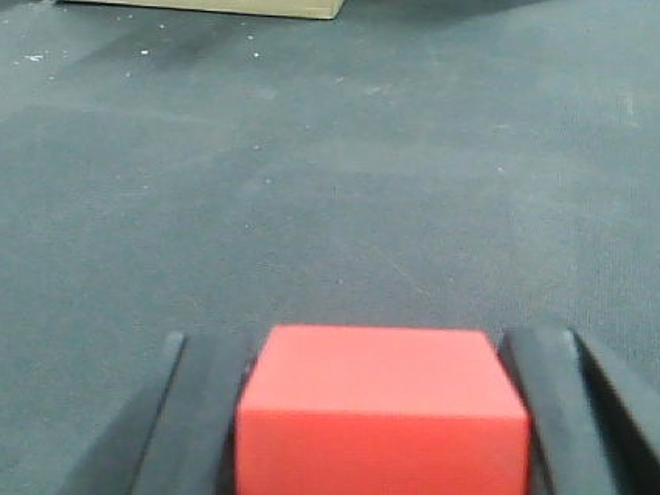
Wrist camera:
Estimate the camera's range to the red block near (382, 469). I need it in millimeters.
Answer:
89 millimeters
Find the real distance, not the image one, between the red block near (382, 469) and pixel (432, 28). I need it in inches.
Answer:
39.7 inches
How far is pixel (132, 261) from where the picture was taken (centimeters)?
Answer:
59.0 centimeters
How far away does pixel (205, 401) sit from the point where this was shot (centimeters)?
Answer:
9.3 centimeters
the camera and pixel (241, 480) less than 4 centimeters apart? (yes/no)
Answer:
no
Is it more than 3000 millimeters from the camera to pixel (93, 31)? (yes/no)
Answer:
no
